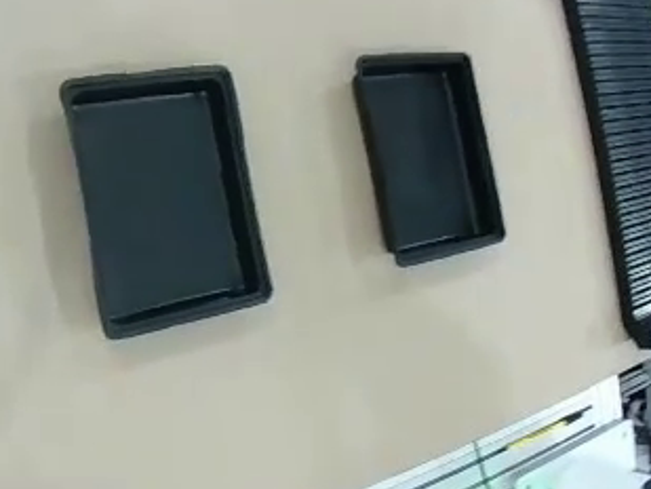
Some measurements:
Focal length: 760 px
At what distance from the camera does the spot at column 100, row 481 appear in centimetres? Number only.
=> 54.2
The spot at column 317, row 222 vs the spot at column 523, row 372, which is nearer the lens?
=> spot at column 317, row 222
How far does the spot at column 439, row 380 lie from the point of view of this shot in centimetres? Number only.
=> 71.4
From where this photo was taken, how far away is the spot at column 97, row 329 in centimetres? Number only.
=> 55.1
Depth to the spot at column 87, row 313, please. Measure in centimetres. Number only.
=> 54.9
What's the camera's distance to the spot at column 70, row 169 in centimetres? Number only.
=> 54.8
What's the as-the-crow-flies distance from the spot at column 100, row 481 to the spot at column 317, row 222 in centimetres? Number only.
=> 28.1
